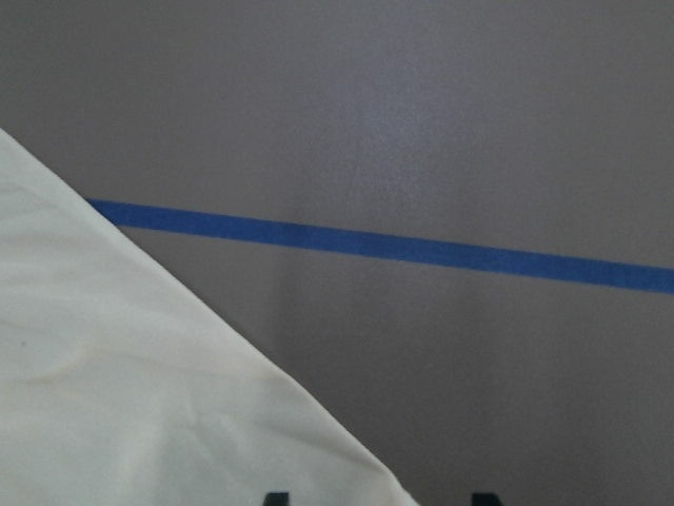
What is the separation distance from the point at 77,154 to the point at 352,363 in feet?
0.489

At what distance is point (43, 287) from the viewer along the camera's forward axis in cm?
18.2

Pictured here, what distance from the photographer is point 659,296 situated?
184 millimetres

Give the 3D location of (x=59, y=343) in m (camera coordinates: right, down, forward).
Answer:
(-0.100, 0.033, 0.175)

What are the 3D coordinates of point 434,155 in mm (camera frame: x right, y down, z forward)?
(41, -41, 208)

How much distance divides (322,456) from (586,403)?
0.308 feet

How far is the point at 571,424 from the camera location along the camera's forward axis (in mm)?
169

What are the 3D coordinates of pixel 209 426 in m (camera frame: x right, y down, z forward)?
(-0.044, 0.059, 0.165)

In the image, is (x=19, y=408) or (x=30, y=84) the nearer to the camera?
(x=19, y=408)

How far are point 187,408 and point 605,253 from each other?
16.7 centimetres

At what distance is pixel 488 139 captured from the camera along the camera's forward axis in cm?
21.0

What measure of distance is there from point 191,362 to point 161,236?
0.180ft

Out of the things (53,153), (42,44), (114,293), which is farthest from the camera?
(42,44)

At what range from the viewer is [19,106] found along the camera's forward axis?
0.222 m

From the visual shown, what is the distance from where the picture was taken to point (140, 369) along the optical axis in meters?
0.173

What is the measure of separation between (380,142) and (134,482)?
0.518ft

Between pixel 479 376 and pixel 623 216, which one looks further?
pixel 623 216

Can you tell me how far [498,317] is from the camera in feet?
0.599

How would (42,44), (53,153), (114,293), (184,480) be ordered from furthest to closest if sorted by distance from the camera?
(42,44)
(53,153)
(114,293)
(184,480)

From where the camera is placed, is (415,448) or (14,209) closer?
(415,448)

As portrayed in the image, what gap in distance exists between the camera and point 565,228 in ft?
0.639

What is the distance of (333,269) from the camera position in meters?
0.191

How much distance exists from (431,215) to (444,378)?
0.065 m
